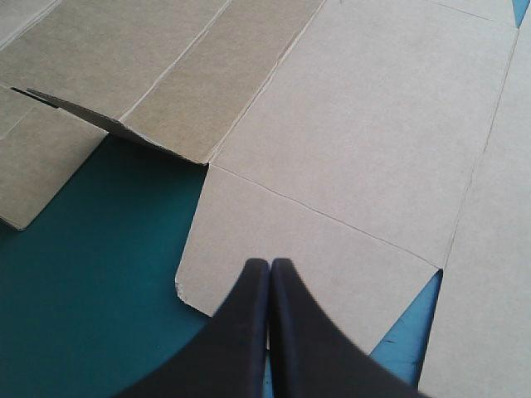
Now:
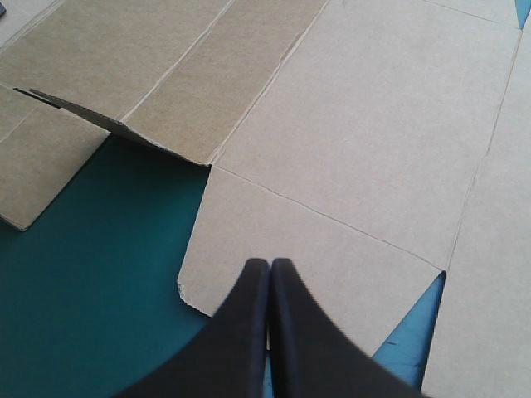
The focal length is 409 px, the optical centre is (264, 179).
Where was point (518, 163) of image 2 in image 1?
[515, 161]
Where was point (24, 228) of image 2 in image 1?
[22, 228]
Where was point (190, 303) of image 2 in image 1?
[188, 302]
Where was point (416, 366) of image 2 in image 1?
[414, 363]
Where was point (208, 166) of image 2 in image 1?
[206, 164]
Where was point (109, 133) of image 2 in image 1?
[107, 132]
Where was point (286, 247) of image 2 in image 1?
[284, 246]
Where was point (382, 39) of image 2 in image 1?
[379, 38]
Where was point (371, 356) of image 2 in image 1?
[368, 354]
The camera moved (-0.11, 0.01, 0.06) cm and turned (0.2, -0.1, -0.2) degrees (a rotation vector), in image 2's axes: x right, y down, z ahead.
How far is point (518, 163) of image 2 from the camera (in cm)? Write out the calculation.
Same point in image 1: (515, 161)
Lens distortion: small
Corrected for the turn = (515, 161) rotated by (-0.2, 0.1, 0.2) degrees = (516, 163)
Parallax in x = 516 - 518 = -2 px, too small to triangulate
Depth by eye ~ 31.1 cm
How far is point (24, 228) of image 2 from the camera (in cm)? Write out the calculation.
Same point in image 1: (22, 228)
Lens distortion: small
Corrected for the turn = (22, 228) rotated by (-0.2, 0.1, 0.2) degrees = (23, 229)
Parallax in x = 23 - 24 = -1 px, too small to triangulate
Depth by eye ~ 30.4 cm
